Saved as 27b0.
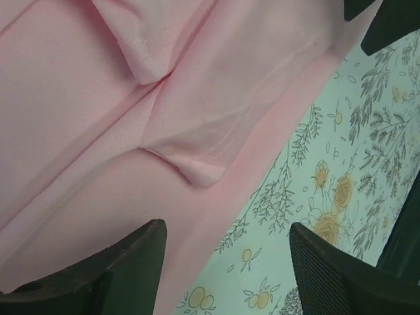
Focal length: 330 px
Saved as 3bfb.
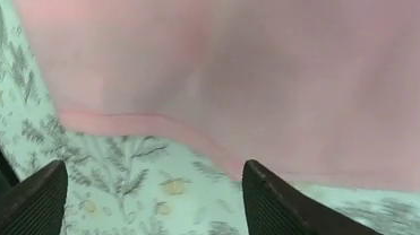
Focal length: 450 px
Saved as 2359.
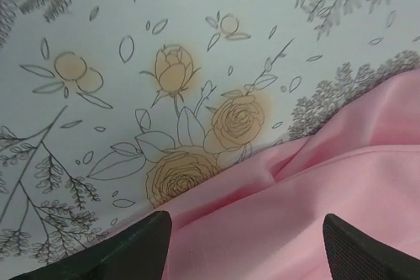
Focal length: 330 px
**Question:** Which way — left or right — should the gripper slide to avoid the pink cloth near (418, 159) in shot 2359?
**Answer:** left

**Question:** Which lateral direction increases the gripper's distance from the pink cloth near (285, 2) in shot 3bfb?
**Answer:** left

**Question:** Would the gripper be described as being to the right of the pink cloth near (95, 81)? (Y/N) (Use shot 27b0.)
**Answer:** Y

